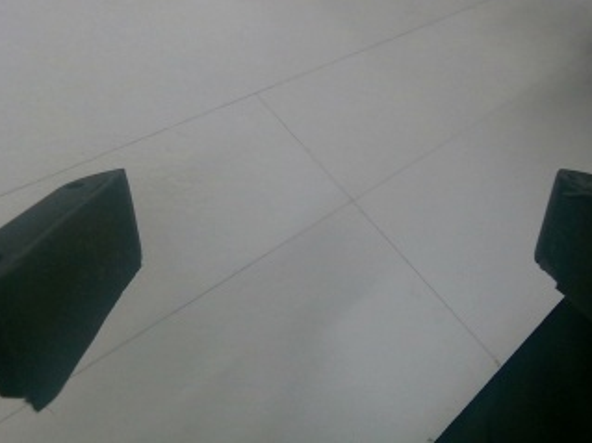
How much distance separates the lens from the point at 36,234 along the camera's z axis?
0.205ft

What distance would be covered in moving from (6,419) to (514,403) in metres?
0.203

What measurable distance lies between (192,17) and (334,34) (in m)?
0.099

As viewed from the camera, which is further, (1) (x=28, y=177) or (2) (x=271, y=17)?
(2) (x=271, y=17)

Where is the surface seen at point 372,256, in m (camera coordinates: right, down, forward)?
(0.039, 0.018, 0.201)

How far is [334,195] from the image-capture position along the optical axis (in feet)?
0.712

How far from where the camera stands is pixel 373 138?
0.794 ft

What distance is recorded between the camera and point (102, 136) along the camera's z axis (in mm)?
214

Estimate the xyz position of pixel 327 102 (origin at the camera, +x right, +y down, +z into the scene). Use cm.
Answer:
(2.0, -7.4, 25.1)

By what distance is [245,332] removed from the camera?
0.174 m

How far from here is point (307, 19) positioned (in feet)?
0.953

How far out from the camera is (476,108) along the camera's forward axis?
0.270 m

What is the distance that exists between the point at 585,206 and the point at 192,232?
0.160 m

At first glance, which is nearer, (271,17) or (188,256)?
(188,256)

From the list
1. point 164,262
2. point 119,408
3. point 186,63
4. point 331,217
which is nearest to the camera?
point 119,408

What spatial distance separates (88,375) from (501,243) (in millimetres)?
209

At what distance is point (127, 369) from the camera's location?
16.0 cm

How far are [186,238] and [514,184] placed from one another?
0.195m

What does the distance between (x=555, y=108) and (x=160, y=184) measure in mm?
277

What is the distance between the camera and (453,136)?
25.3 centimetres

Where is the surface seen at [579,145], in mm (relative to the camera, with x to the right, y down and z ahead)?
(196, -52, 268)

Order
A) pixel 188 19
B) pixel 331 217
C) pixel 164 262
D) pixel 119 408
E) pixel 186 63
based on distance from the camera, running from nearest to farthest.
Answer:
pixel 119 408, pixel 164 262, pixel 331 217, pixel 186 63, pixel 188 19
